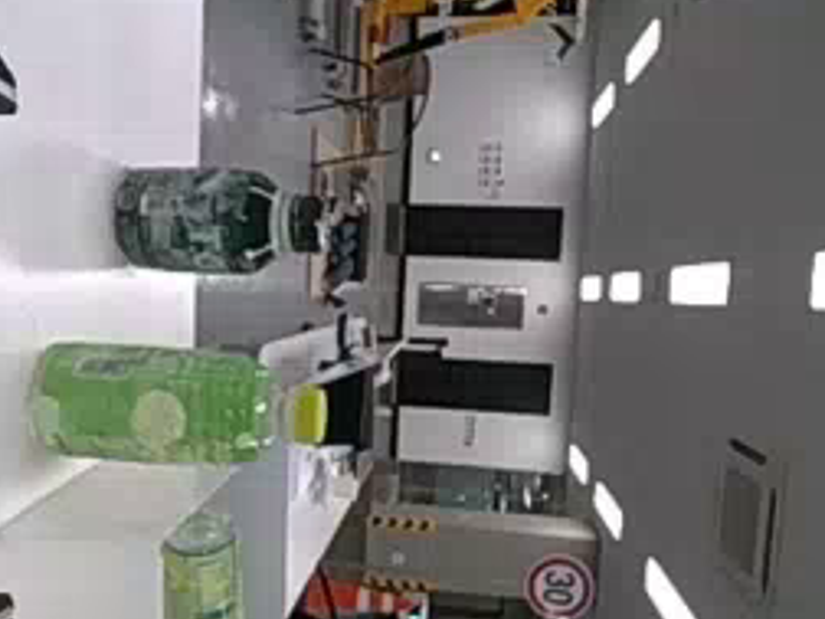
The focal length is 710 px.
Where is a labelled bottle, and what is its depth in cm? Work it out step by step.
Position in the image: (211, 221)
Endpoints: (116, 221), (319, 221)
Span in the image = 319 - 116 = 203 px
True span ≈ 12.7 cm
Depth = focal length × true span / span in the image = 710 × 12.7 / 203 = 44.4 cm
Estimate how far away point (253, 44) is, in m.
3.344
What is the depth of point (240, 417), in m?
0.357
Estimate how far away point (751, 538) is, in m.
3.804
